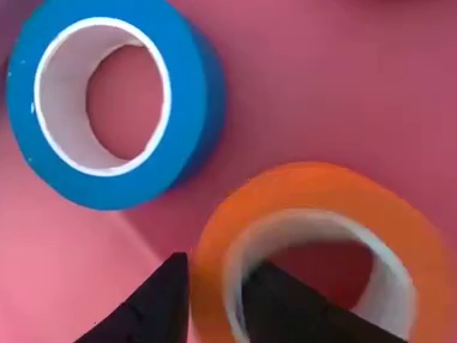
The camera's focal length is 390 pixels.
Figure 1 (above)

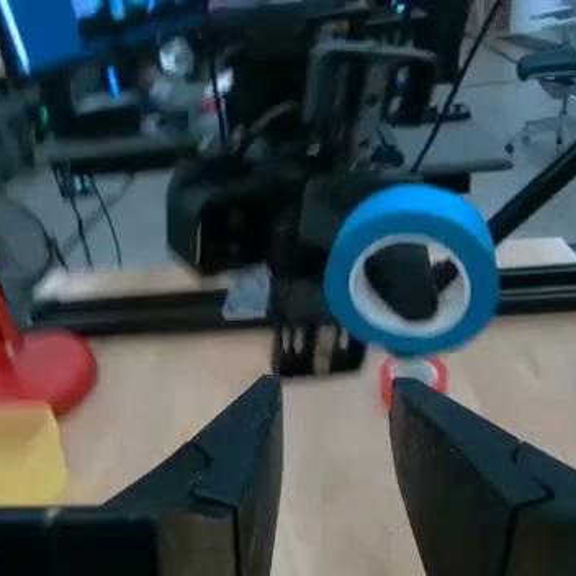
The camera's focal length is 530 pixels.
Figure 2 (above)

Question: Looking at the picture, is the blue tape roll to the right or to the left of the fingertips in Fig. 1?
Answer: Left.

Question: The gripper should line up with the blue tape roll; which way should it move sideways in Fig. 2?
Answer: Right.

